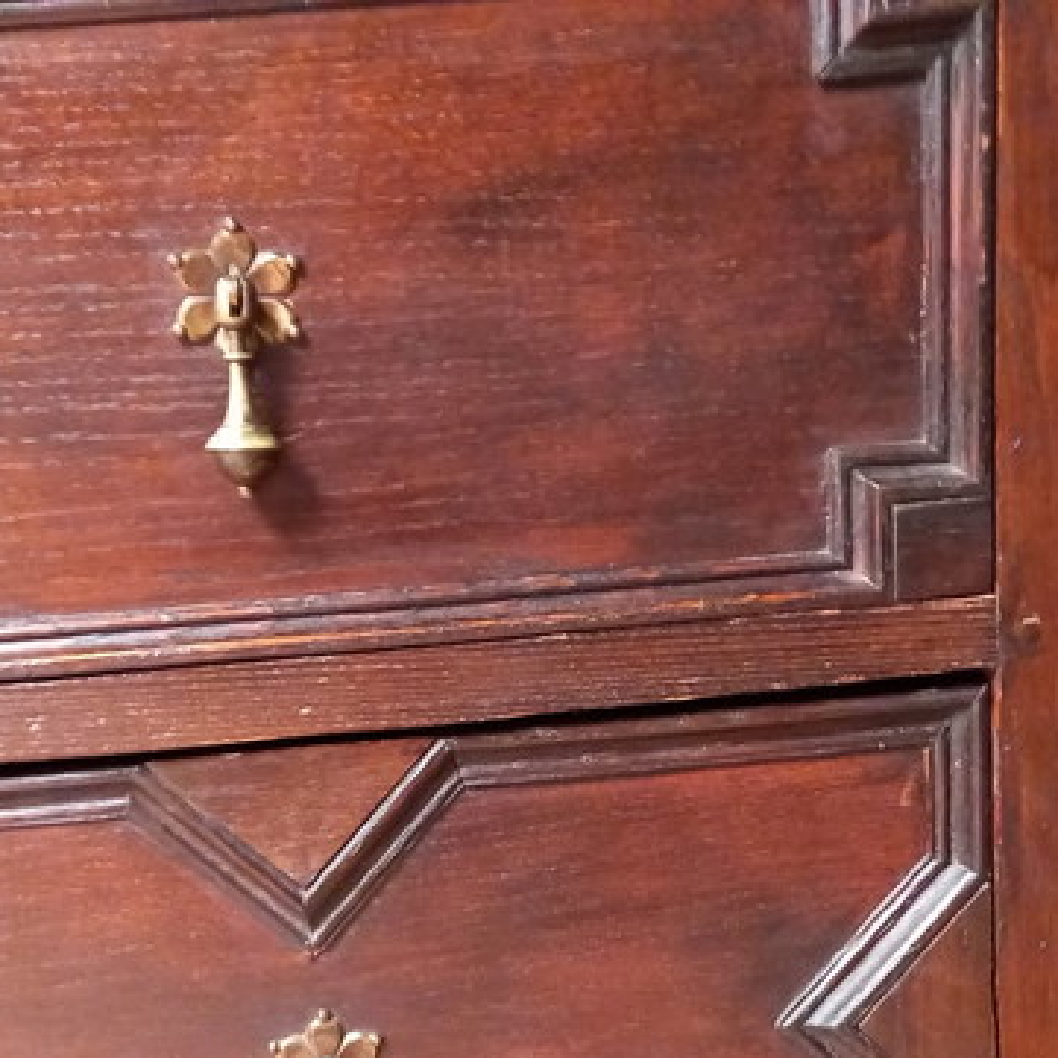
Question: Figure out the length of the brass hardware @ [238, 335]. Answer in millimeters. Just the number.
Answer: 63

Question: What's the brass hardware @ [238, 335]'s width, in millimeters? Just the number.
Answer: 28

Question: How far off is the brass hardware @ [238, 335] from whoever took this picture, in millimeters? Just the number.
Answer: 686

